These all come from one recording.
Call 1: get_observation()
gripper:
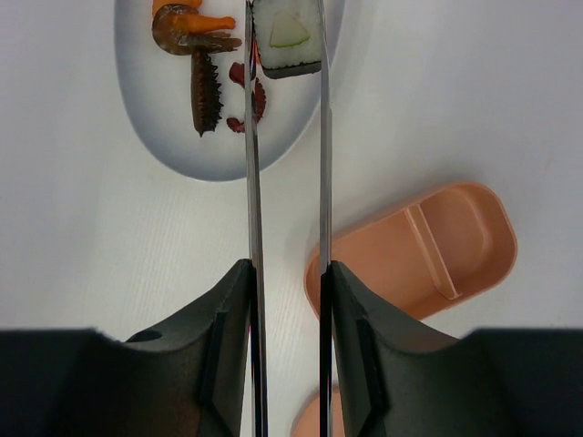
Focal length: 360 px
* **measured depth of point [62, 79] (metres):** 0.336
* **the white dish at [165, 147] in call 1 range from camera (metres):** 0.320
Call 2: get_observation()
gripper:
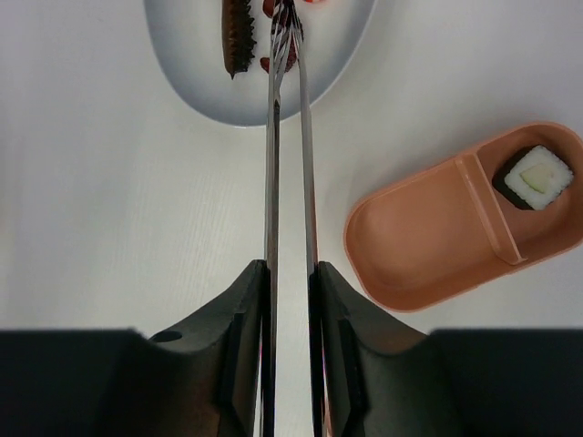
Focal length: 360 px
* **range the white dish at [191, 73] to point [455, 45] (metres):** 0.220
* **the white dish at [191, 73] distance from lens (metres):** 0.302
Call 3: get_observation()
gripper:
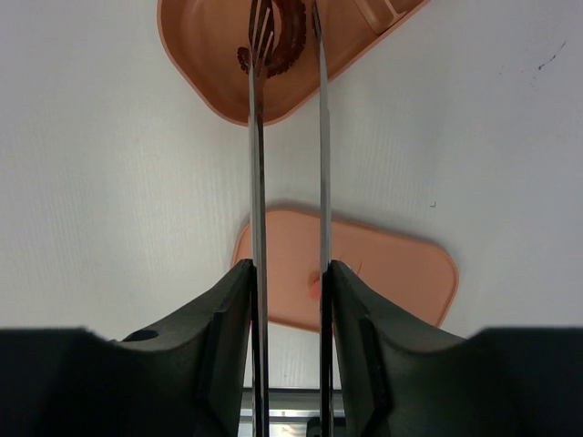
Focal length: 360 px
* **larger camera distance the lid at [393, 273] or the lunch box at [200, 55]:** lid
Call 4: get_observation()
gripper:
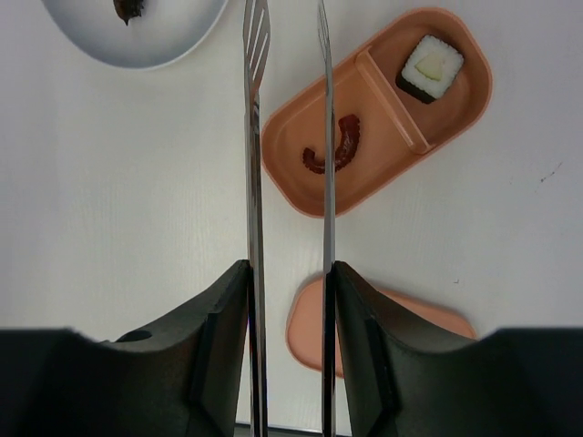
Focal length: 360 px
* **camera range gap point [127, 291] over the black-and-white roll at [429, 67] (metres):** 0.089
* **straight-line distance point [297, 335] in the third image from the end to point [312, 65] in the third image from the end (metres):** 0.245
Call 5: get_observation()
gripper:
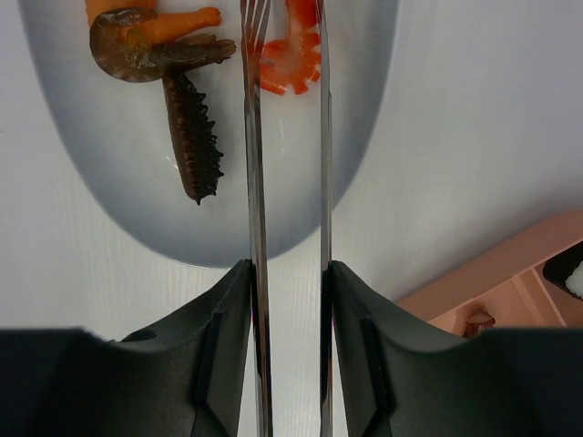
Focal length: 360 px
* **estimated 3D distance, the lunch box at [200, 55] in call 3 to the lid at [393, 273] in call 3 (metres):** 0.223
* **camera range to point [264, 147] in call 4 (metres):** 0.305
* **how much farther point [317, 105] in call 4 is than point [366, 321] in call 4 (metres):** 0.232
